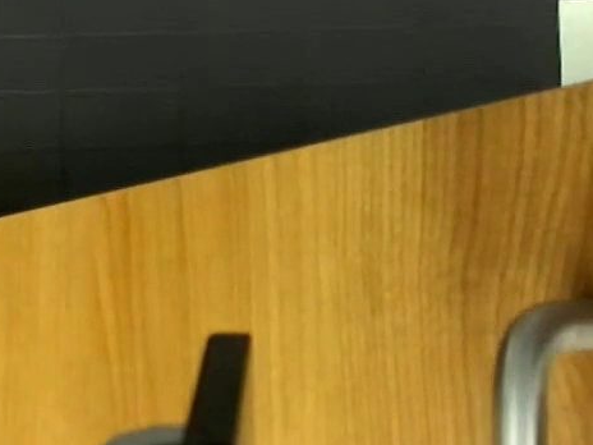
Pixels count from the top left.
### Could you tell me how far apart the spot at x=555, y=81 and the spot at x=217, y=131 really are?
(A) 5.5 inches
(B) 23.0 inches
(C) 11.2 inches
C

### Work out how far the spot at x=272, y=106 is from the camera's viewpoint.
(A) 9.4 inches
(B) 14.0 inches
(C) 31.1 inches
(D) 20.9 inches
C

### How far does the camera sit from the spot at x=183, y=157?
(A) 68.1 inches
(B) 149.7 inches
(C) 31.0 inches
C

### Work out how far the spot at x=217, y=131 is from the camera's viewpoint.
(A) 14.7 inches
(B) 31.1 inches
B

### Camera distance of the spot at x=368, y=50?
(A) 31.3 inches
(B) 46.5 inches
A

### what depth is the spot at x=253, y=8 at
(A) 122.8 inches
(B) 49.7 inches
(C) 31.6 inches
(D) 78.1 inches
C

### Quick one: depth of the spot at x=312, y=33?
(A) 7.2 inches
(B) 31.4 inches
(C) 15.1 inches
B

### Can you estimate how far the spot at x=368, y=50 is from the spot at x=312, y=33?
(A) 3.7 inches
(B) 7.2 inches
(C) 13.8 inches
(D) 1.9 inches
D

